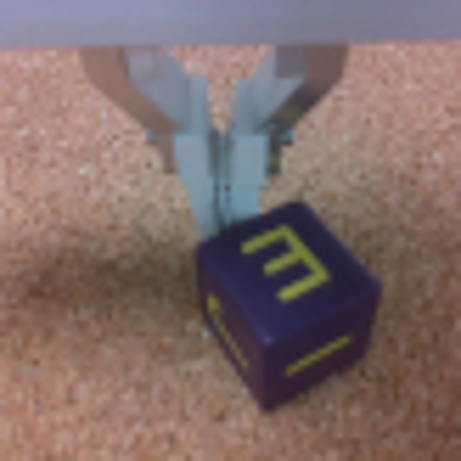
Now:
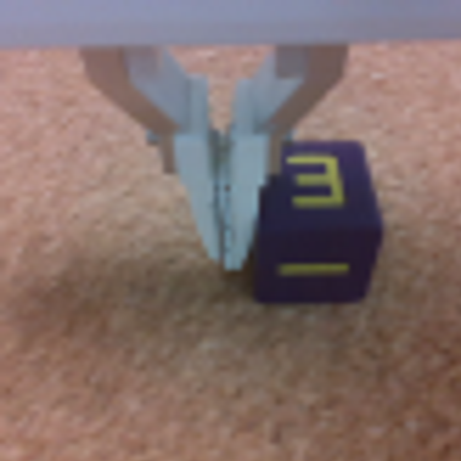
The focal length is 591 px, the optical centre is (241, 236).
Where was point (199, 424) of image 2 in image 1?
out of view
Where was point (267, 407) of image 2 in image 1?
out of view
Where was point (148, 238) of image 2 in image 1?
[352, 228]
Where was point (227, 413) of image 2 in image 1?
out of view
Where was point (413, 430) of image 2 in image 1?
out of view
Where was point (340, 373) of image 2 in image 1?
out of view
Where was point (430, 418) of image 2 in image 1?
out of view
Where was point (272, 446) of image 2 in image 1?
out of view
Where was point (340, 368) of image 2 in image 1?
out of view
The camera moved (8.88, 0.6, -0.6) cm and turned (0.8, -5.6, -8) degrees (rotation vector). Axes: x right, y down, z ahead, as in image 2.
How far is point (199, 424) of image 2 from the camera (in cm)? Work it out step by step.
Same point in image 1: out of view, so can't triangulate
Depth: about 15.9 cm
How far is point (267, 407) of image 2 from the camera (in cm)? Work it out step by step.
Same point in image 1: out of view, so can't triangulate
Depth: about 16.2 cm
